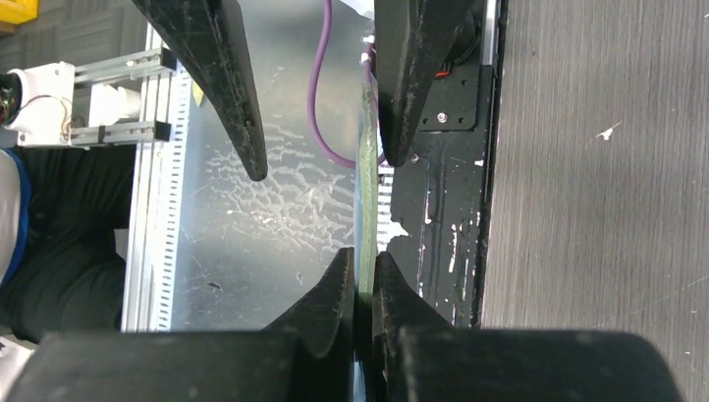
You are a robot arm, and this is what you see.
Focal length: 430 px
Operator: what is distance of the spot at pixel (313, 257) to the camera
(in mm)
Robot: It's 534 millimetres away.
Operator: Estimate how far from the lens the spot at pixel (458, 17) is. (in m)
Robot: It's roughly 0.104 metres from the lens.
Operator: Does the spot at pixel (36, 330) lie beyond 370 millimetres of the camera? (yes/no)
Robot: yes
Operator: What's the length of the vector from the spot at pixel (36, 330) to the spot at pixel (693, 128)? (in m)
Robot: I'd say 1.030 metres.
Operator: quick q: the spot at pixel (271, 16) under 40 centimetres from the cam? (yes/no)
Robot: no
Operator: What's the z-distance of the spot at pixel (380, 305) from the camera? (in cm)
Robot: Roughly 9.3 centimetres.
